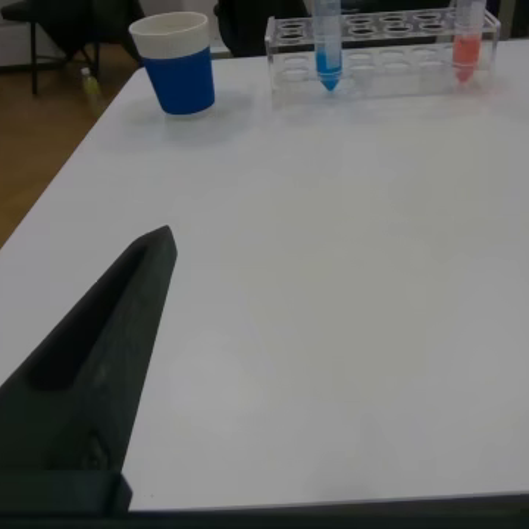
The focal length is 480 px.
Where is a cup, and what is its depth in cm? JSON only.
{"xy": [171, 34], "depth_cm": 44.0}
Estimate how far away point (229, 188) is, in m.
0.403
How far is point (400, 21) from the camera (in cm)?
52.6
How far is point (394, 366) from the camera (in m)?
0.264
